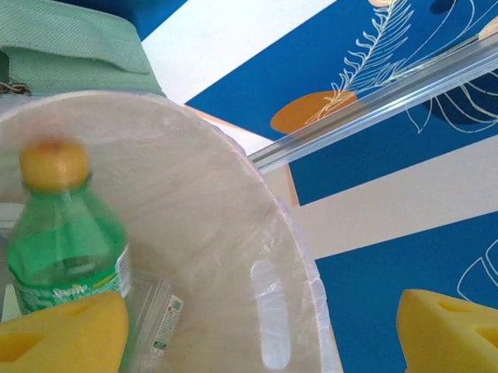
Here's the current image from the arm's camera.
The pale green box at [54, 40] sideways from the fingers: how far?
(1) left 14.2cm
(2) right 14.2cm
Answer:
1
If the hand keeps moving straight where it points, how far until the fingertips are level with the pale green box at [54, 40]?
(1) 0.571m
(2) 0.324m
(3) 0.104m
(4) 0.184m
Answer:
4
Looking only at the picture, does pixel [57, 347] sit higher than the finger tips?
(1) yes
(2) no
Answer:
2
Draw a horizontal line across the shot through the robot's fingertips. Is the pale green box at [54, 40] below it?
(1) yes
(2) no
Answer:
2
